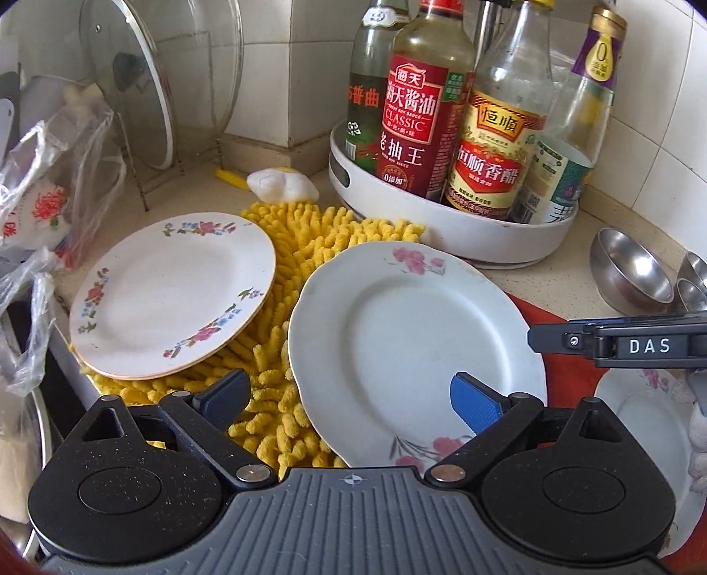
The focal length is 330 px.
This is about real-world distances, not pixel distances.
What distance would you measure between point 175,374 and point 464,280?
206 mm

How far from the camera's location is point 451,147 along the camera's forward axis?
0.238m

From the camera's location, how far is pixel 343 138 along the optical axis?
34.2cm

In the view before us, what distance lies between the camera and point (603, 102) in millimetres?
181

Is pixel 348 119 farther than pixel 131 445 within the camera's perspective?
Yes

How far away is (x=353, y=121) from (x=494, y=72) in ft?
0.480

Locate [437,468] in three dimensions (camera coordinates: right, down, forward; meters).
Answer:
(0.018, 0.036, 0.062)

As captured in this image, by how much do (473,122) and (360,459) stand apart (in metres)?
0.234

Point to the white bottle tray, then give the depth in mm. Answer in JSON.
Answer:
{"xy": [451, 221], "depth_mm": 252}

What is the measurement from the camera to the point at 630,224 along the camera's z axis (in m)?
0.382

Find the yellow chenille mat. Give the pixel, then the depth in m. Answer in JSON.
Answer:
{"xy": [309, 248], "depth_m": 0.262}

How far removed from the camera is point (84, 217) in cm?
24.2

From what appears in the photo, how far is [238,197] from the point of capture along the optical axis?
0.340 meters

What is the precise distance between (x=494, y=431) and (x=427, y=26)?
0.795 feet

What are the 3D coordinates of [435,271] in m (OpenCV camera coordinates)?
(0.059, -0.019, 0.234)

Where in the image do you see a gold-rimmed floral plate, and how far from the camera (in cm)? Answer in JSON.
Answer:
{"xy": [172, 294], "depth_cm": 21.7}

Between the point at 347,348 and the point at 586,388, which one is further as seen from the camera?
the point at 586,388

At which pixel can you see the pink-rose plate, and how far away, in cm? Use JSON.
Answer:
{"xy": [411, 354], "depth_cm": 19.6}

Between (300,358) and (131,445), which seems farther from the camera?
(300,358)

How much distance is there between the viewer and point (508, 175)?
0.730ft

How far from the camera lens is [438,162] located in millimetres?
240
